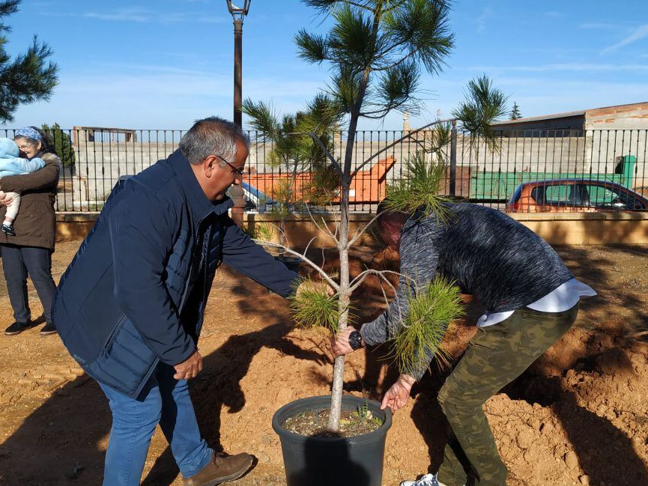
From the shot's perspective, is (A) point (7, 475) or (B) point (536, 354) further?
(A) point (7, 475)

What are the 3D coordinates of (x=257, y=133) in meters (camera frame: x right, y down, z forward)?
(-0.33, -0.55, 3.13)

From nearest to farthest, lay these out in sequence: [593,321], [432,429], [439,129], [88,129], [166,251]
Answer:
[166,251]
[439,129]
[432,429]
[593,321]
[88,129]

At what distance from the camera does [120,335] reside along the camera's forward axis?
232 cm

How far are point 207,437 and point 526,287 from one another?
2.13 meters

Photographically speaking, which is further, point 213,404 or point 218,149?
point 213,404

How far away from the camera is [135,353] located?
7.66ft

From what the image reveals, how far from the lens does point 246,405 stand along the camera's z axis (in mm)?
3612

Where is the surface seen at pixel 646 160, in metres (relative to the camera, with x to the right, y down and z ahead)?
(10.61, -2.71, 19.94)

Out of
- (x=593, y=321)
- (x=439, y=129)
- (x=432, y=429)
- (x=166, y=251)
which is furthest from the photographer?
(x=593, y=321)

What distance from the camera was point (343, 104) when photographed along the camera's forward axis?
300cm

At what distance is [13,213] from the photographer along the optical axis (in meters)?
4.98

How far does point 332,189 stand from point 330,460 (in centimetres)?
138

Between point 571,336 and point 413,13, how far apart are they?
2.72 meters

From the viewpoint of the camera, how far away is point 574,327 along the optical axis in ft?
16.8

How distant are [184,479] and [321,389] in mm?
985

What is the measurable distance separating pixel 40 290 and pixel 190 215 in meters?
3.38

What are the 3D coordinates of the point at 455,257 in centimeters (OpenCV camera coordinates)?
(54, 6, 253)

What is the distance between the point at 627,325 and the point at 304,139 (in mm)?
3782

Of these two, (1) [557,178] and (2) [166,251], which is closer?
(2) [166,251]

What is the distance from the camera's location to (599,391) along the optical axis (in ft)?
11.7

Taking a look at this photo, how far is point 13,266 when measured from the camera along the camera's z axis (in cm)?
522

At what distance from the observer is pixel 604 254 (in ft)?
30.2
